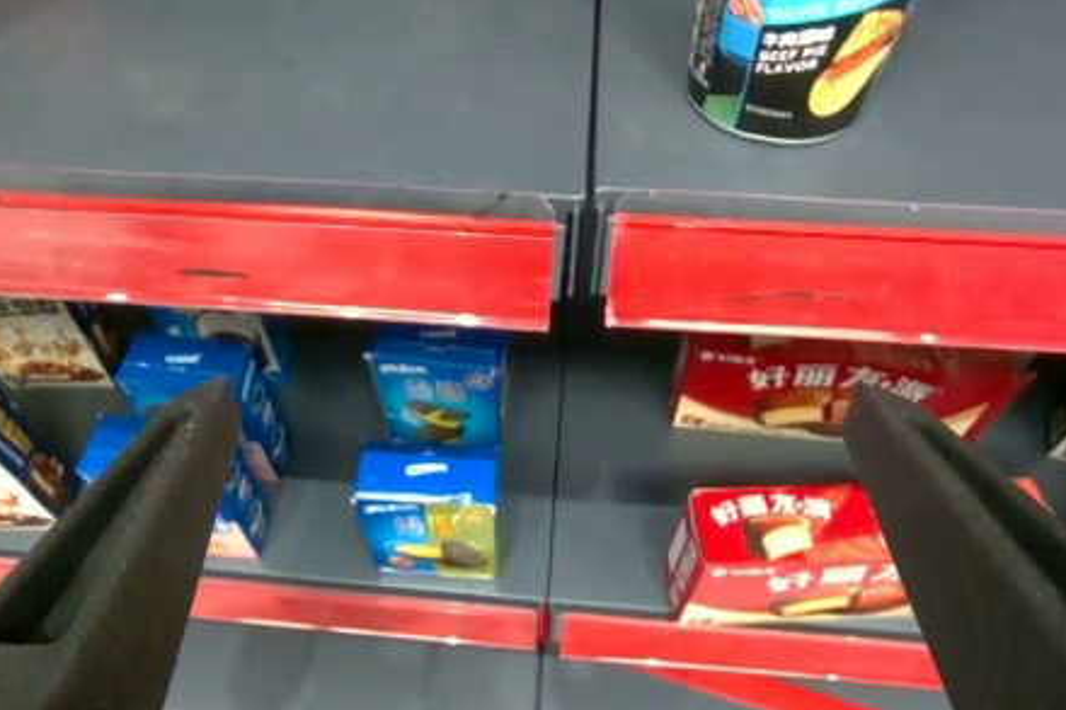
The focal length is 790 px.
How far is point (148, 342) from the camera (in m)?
0.653
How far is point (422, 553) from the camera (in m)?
0.624
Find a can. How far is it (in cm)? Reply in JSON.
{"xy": [793, 52], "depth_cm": 25.8}
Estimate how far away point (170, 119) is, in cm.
30.9
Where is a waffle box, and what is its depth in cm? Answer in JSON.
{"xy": [761, 384], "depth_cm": 67.1}
